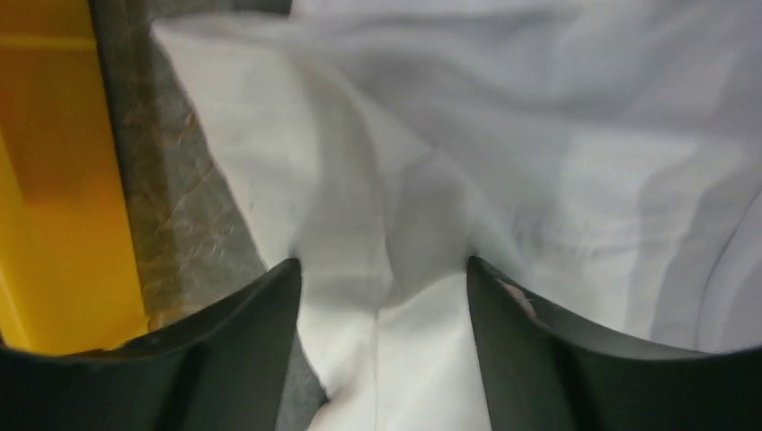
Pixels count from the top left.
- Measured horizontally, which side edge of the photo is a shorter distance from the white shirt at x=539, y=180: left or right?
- right
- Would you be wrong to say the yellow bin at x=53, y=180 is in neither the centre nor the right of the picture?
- no
